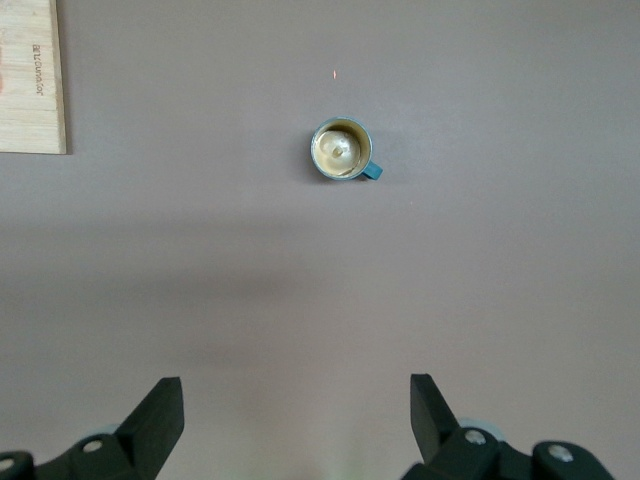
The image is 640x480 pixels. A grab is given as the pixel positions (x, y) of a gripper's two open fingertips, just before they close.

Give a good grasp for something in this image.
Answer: [[351, 160], [367, 174]]

